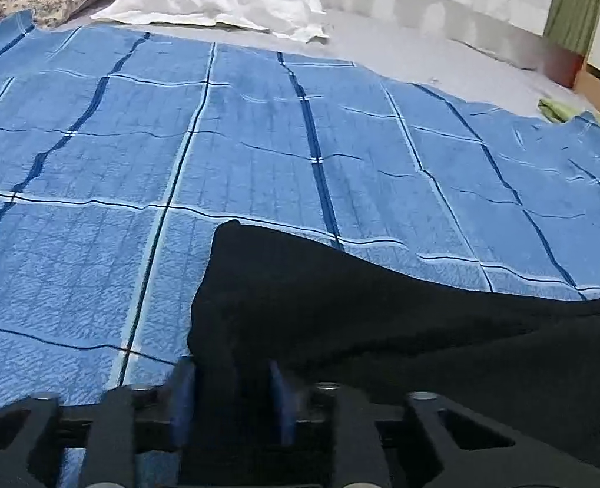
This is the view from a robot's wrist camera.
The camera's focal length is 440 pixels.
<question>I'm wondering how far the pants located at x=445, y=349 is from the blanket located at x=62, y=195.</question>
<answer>0.232 metres</answer>
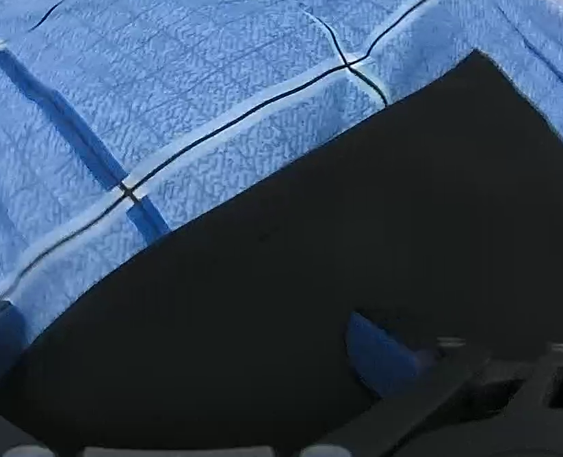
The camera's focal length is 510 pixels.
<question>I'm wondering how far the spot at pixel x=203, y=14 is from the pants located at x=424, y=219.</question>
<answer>0.115 metres</answer>
